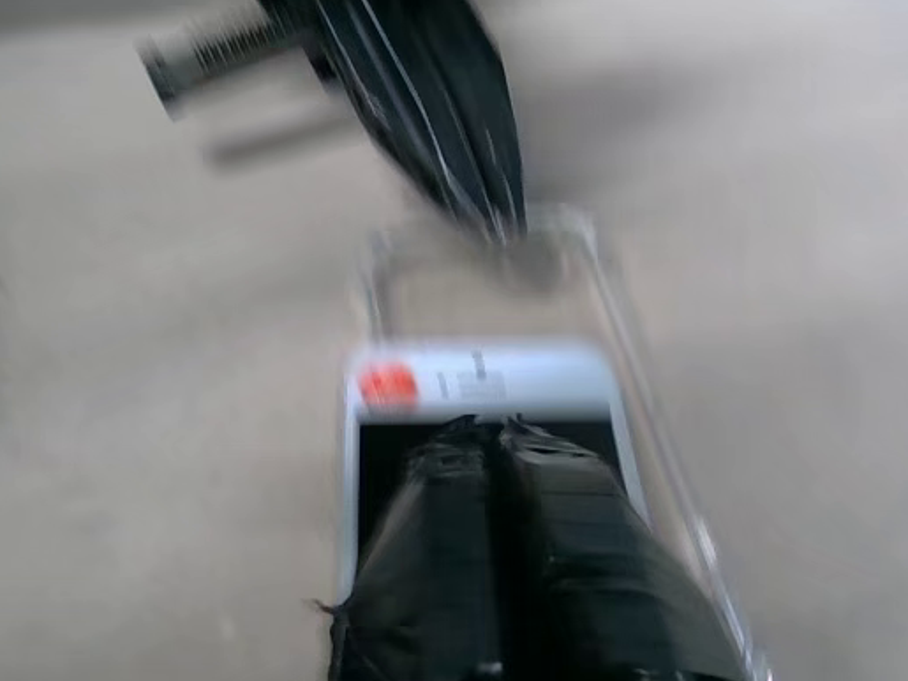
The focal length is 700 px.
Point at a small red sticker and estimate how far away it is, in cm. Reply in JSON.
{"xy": [387, 383], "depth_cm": 14.7}
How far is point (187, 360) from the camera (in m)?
0.16
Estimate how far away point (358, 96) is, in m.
0.16
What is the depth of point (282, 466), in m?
0.14
